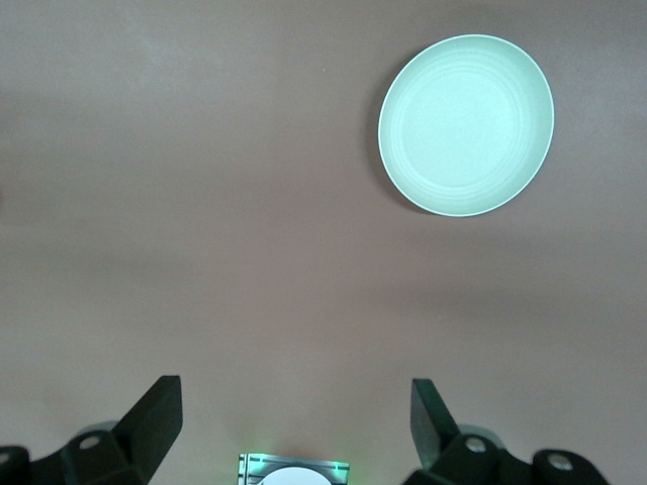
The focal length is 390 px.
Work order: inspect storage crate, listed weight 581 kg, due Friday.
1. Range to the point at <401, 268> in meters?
0.584 m
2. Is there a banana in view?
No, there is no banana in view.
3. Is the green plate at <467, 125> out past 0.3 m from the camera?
Yep
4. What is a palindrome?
A palindrome is a word or phrase that reads the same forwards and backwards.
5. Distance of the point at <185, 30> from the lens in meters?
0.495 m
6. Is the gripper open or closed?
It is open.
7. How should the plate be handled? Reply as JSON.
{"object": "plate", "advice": "Grip it gently by the rim and keep it level."}
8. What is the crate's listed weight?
The crate's listed weight is 581 kg.
